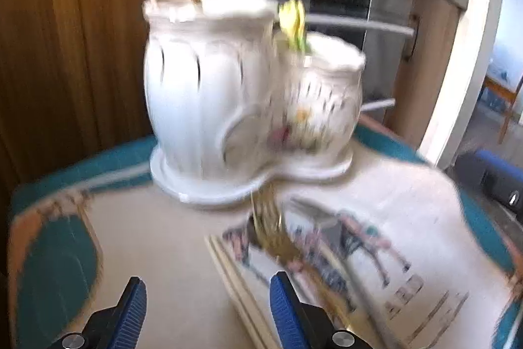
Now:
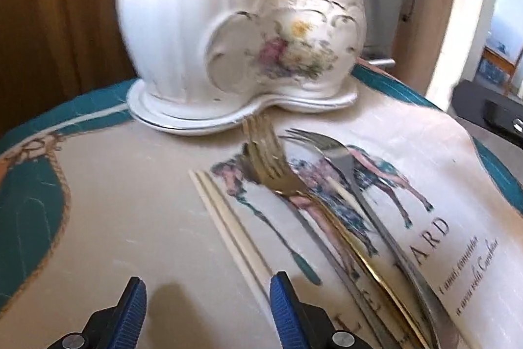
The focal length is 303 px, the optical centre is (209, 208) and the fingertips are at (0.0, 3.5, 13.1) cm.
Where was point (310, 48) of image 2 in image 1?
[311, 132]
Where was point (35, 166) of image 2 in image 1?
[68, 223]
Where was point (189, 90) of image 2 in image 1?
[206, 170]
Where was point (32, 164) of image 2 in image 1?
[65, 221]
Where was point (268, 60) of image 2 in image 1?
[274, 141]
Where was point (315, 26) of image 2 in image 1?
[316, 113]
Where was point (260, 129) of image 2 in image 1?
[264, 200]
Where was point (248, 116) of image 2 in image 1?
[255, 189]
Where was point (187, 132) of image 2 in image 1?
[202, 205]
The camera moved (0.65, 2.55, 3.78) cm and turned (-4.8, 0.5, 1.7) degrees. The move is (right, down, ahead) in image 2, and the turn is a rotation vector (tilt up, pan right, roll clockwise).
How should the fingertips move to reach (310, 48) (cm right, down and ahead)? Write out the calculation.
Same point in image 1: (311, 132)
Lens distortion: too large to triangulate
Depth ≈ 16.4 cm
Right of the camera ≈ 6.4 cm
Down from the camera ≈ -10.0 cm
From the fingertips = (right, down, depth) − fingertips = (6.4, -10.0, 16.4) − (0.0, 3.5, 13.1) = (6.4, -13.5, 3.3) cm
Between the fingers? no
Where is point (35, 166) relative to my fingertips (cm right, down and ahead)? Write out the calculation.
Same point in image 1: (68, 223)
Lens distortion: too large to triangulate
Depth ≈ 18.3 cm
Right of the camera ≈ -12.1 cm
Down from the camera ≈ -2.9 cm
From the fingertips = (right, down, depth) − fingertips = (-12.1, -2.9, 18.3) − (0.0, 3.5, 13.1) = (-12.1, -6.4, 5.2) cm
Between the fingers? no
